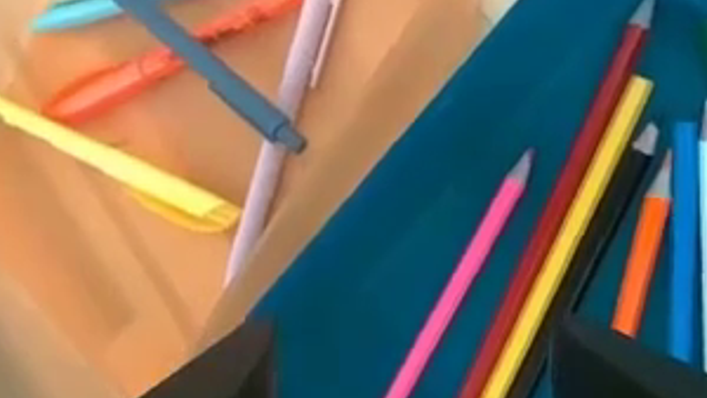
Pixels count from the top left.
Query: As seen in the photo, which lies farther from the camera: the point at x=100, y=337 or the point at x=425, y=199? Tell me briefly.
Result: The point at x=100, y=337, by depth.
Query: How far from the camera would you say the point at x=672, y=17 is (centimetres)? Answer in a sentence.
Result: The depth is 23.9 cm.
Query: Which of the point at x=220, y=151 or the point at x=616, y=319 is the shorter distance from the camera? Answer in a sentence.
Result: I'd say the point at x=616, y=319.
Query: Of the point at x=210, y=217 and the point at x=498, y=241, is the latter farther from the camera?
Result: No
